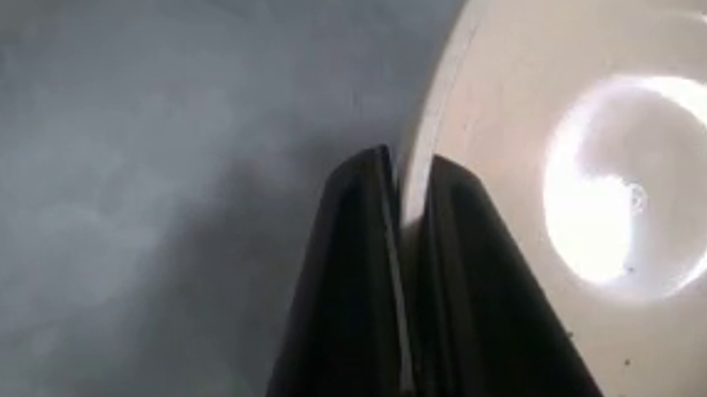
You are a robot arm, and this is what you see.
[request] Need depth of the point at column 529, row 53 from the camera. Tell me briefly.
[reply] 149 millimeters.
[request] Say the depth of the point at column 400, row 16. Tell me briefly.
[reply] 731 millimeters from the camera.
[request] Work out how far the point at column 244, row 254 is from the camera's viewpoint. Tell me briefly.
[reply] Around 704 millimeters.
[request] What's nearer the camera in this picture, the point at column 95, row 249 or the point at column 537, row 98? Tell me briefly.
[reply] the point at column 537, row 98
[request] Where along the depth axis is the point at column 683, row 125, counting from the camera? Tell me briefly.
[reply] Approximately 170 millimeters.
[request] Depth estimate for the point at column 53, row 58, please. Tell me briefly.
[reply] About 689 millimeters.
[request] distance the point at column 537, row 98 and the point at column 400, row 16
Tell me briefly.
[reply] approx 592 millimeters
